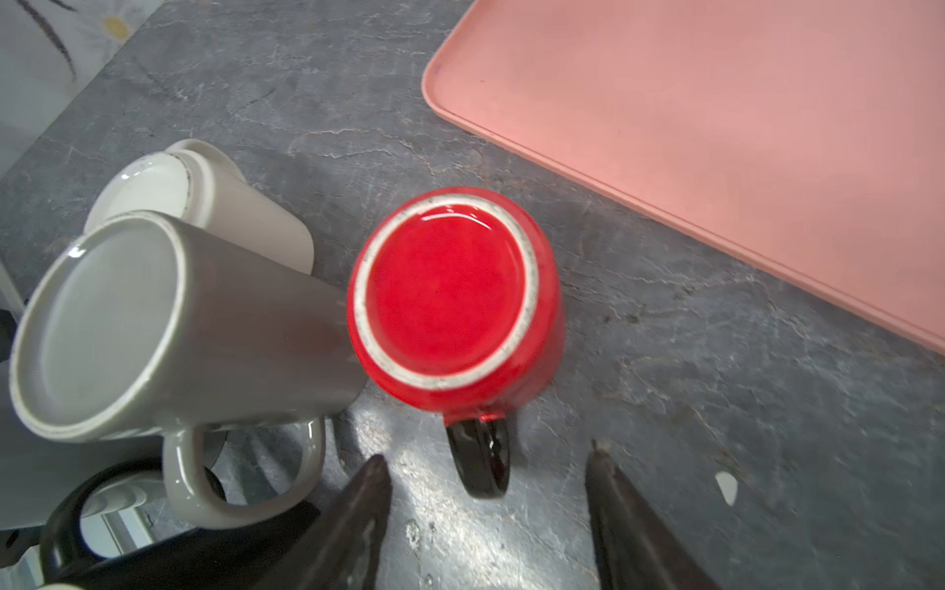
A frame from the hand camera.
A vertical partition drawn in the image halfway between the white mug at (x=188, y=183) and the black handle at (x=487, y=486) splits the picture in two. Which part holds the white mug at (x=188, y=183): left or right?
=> left
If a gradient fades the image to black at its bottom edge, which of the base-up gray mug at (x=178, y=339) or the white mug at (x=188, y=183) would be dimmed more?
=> the base-up gray mug
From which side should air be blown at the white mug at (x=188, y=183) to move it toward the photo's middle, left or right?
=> left
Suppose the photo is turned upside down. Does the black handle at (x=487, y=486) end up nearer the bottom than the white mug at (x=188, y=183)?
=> no
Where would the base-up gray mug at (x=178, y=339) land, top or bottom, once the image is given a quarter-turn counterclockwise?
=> bottom
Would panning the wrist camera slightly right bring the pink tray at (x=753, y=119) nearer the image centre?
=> yes
